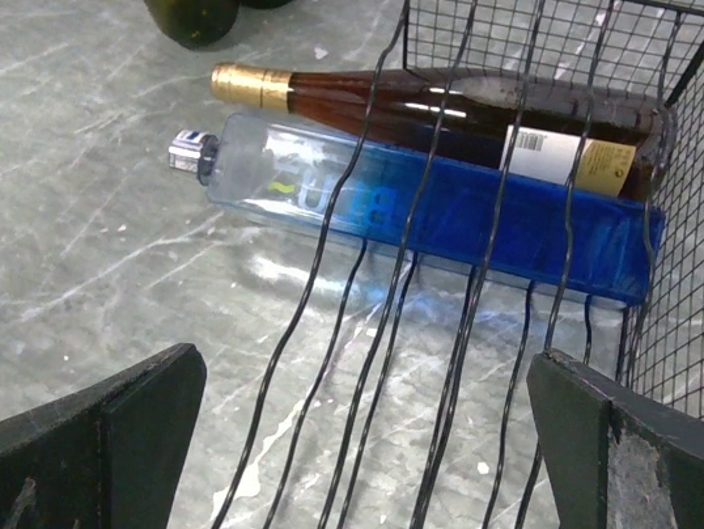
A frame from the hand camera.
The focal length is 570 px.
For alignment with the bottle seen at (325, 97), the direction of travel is left.
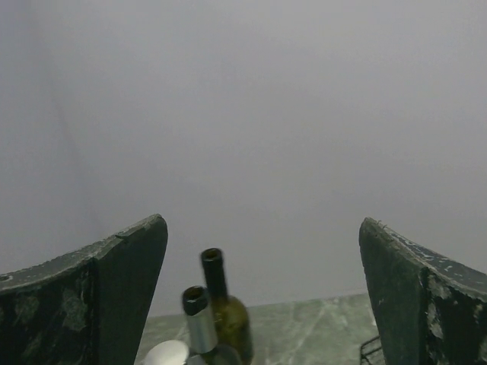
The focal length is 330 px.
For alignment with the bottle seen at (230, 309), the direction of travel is left.
